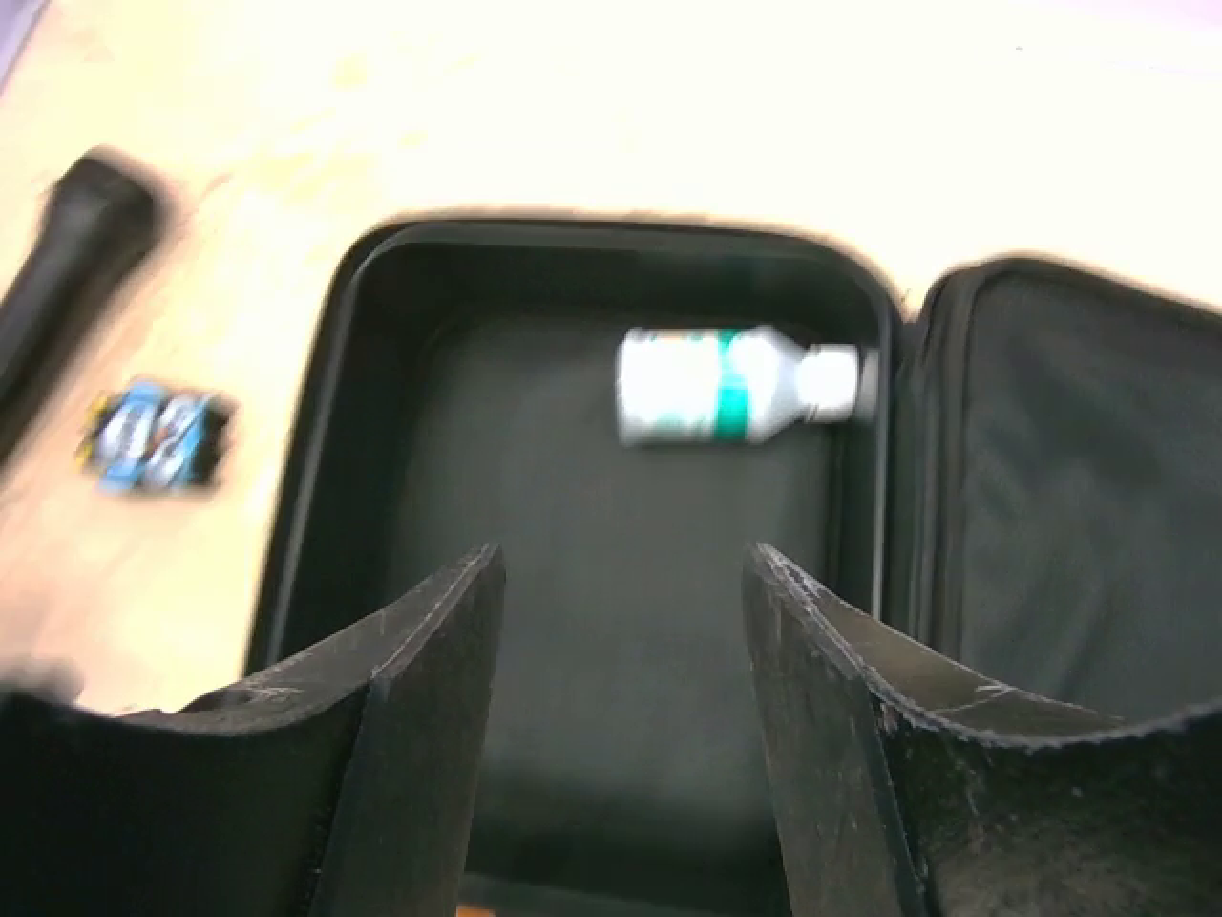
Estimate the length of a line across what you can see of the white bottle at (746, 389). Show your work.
Physical size ≈ 4.7 cm
Endpoints: (745, 331), (747, 440)
Size in the image = √((747 − 745)² + (440 − 331)²) = 109 px
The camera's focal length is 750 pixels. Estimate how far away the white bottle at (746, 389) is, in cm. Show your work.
Distance from the camera = focal length × physical size ÷ size in the image = 750 × 4.7 ÷ 109 = 32.3 cm
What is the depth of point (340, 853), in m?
0.065
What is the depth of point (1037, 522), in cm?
28.0
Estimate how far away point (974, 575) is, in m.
0.259
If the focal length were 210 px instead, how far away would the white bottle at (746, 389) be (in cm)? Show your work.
Distance from the camera = focal length × physical size ÷ size in the image = 210 × 4.7 ÷ 109 = 9.1 cm
